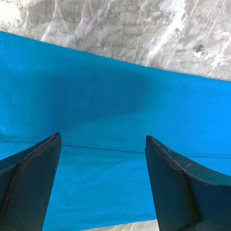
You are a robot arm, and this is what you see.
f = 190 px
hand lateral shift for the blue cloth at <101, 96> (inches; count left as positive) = 0.1
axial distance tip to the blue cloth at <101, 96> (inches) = 1.7
